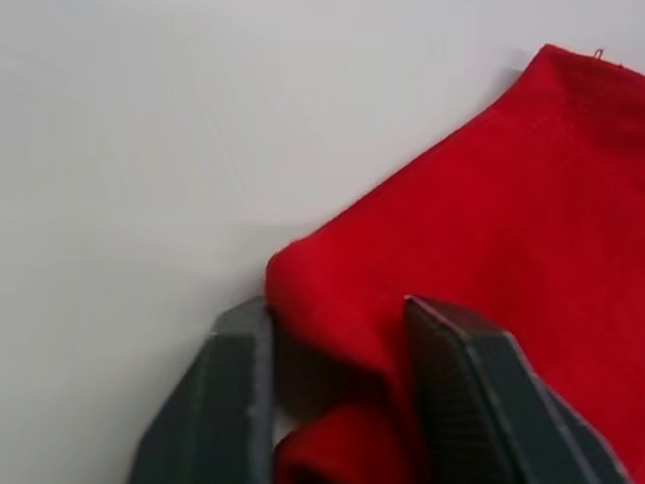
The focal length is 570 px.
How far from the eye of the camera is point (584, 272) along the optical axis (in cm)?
11.9

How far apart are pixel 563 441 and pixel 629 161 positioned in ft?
0.32

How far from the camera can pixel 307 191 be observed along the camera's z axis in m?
0.12

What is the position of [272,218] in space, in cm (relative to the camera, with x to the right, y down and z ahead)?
(-1.0, -0.4, 11.2)

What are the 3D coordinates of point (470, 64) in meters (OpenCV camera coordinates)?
(0.038, -0.046, 0.154)

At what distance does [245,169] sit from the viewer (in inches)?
4.57

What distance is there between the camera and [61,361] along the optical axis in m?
0.09

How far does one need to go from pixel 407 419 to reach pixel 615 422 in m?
0.05

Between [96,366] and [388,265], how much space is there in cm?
5.4

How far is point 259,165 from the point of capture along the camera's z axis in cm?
11.8

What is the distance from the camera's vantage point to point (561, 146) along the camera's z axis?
13.7cm

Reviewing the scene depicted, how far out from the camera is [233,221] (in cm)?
10.9

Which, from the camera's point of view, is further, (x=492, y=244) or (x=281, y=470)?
(x=492, y=244)

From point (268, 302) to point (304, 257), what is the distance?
1.1 cm

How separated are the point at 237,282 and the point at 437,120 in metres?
0.07

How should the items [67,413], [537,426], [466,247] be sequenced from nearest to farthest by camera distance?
1. [537,426]
2. [67,413]
3. [466,247]

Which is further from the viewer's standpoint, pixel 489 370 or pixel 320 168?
pixel 320 168

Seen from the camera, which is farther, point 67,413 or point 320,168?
point 320,168

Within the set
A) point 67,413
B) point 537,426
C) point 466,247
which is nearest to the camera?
point 537,426

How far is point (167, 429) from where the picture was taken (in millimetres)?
62

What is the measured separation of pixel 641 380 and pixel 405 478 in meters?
0.06

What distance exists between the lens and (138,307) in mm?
96

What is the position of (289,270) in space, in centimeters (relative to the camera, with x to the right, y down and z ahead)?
(-0.5, 0.5, 9.3)
